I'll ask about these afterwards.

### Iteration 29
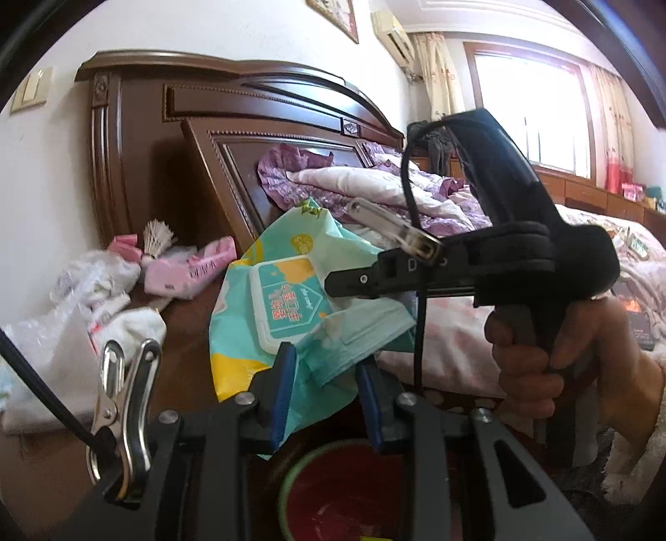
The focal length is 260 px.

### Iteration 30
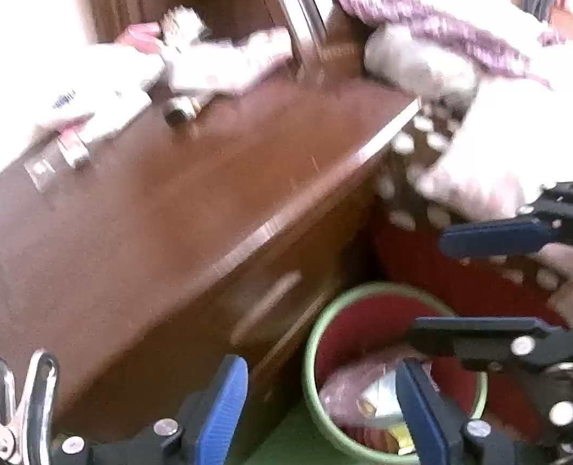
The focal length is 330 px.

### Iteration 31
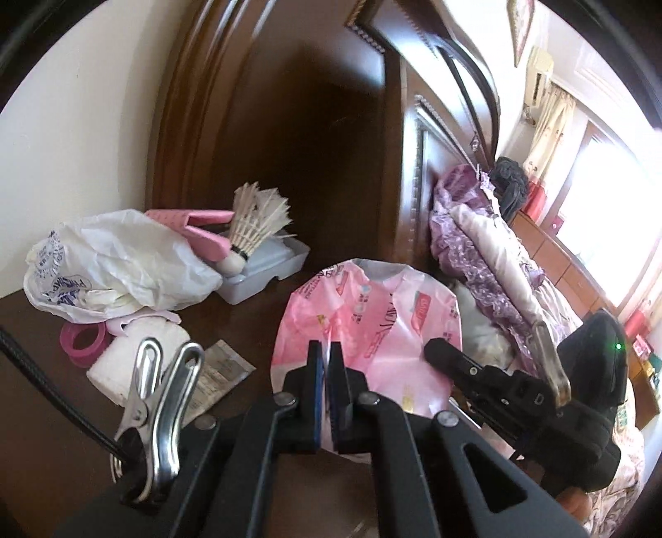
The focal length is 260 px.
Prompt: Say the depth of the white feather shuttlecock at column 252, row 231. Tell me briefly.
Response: 22.2 centimetres from the camera.

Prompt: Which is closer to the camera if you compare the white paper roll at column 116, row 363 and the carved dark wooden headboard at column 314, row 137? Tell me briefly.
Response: The white paper roll is closest.

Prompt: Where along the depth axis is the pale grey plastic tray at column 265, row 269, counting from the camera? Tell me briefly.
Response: That's 24.8 centimetres.

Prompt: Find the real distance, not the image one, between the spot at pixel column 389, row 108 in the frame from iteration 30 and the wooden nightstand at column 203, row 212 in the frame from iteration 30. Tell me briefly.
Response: They're about 20.0 centimetres apart.

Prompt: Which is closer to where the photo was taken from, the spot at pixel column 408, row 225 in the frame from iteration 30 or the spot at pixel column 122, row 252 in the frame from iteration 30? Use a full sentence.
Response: The spot at pixel column 122, row 252 in the frame from iteration 30 is in front.

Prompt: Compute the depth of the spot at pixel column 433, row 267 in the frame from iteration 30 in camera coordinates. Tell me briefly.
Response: Close to 41.3 centimetres.

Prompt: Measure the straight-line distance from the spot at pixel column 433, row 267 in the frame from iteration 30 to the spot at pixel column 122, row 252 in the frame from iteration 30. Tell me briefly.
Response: Best guess: 37.5 centimetres.

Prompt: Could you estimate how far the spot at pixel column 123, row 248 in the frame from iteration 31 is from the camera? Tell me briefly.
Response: Its depth is about 13.8 centimetres.

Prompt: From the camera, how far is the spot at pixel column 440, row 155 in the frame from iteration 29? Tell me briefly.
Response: It's roughly 216.9 centimetres from the lens.

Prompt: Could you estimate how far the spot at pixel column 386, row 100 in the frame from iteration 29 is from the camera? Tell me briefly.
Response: It's 165.5 centimetres away.

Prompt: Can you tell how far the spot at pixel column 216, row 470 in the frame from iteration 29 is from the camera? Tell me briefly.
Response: Its depth is about 4.6 centimetres.

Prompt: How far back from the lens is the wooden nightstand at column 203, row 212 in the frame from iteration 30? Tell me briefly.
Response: Estimated at 21.2 centimetres.

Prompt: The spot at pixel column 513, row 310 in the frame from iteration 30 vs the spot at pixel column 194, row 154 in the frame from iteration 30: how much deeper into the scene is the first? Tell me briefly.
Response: Close to 9.0 centimetres.

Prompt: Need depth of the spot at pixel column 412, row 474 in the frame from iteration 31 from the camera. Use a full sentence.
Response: The spot at pixel column 412, row 474 in the frame from iteration 31 sits about 4.4 centimetres away.

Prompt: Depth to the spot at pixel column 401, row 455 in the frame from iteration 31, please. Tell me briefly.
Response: That's 5.1 centimetres.

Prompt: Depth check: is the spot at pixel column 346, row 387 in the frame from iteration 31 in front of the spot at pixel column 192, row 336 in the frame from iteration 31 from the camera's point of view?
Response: yes

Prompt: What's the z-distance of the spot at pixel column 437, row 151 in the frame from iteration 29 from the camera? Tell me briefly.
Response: Around 215.7 centimetres.

